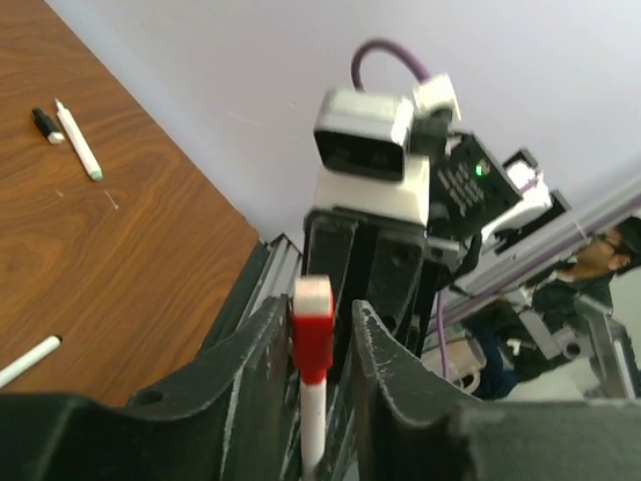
camera-nearest of the surface at (48, 347) and the surface at (230, 66) = The surface at (48, 347).
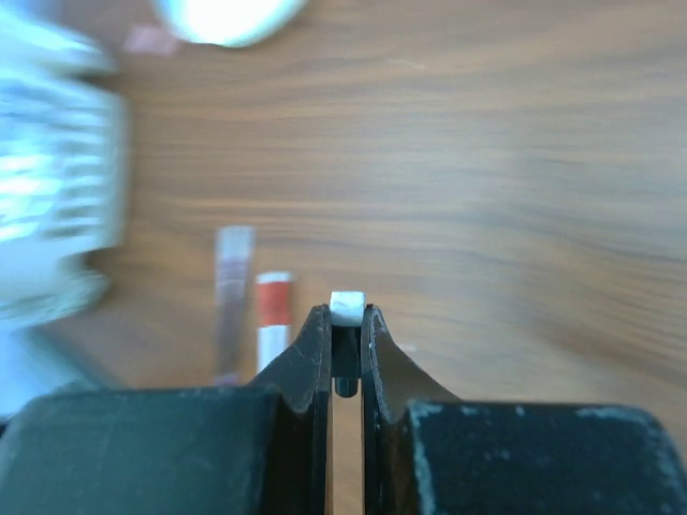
camera-nearest of the surface at (437, 207) and the surface at (194, 71) = The surface at (437, 207).
